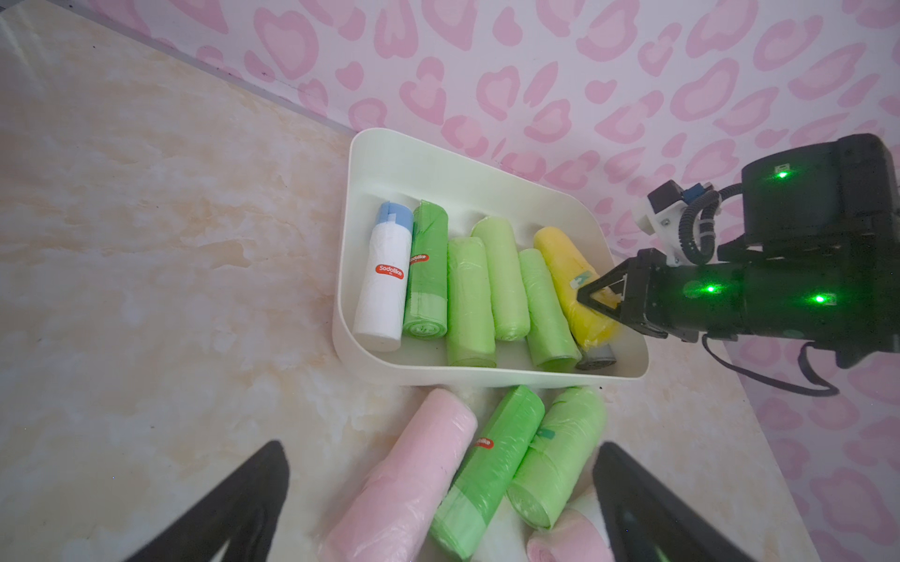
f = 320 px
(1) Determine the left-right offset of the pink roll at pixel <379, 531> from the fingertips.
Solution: left by 3.9cm
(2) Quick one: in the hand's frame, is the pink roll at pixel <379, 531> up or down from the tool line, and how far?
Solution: down by 14.3cm
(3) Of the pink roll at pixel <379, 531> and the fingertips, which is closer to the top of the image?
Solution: the fingertips
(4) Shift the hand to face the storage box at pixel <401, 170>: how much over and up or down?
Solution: left by 4.8cm, then up by 2.5cm
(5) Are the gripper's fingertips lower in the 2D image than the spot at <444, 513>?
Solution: no
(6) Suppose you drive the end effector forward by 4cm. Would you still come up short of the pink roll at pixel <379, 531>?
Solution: yes
